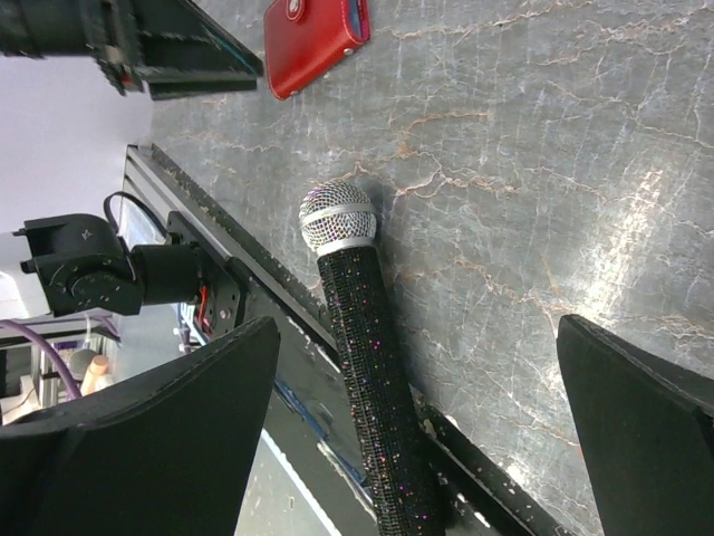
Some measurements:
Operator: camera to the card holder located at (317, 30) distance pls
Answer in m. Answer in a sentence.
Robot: It's roughly 0.343 m from the lens.
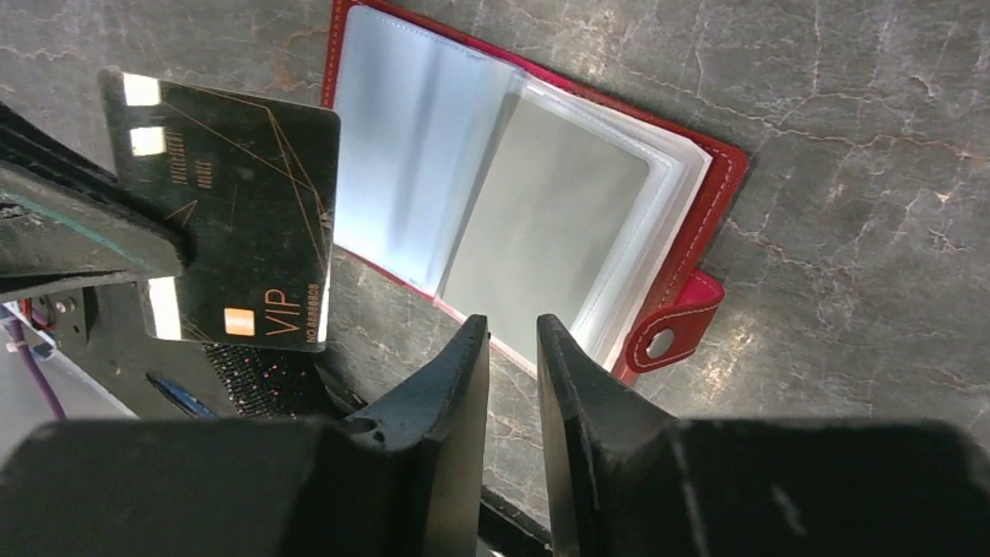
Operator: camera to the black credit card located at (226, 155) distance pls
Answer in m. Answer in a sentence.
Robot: It's roughly 0.137 m from the lens.
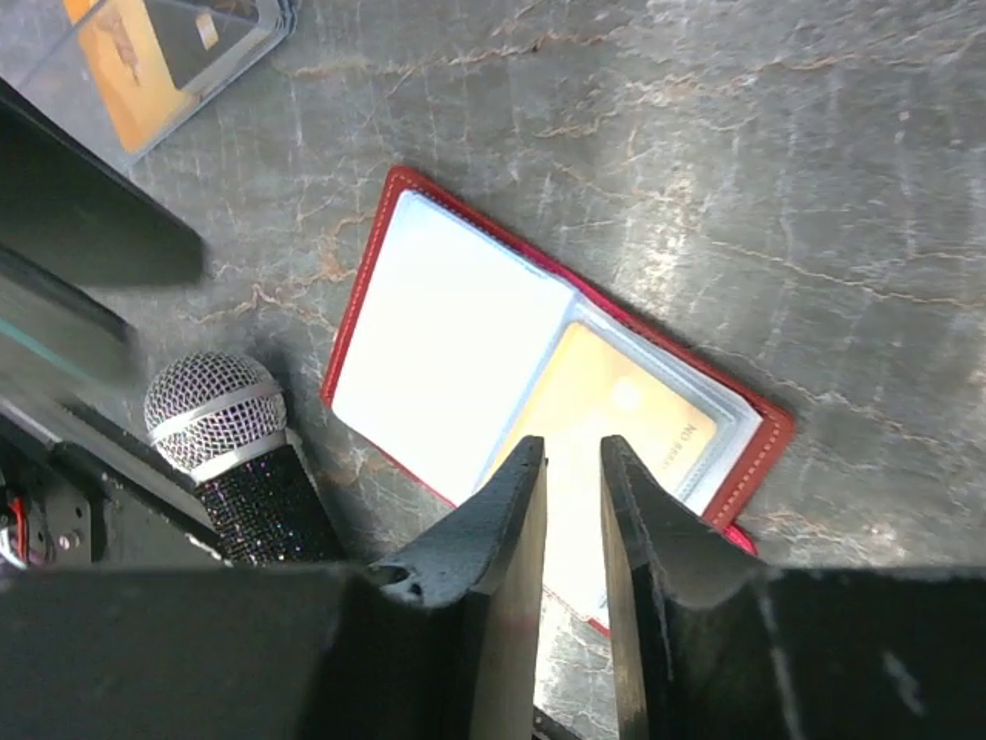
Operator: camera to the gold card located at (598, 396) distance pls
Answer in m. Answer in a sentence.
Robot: It's roughly 0.205 m from the lens.
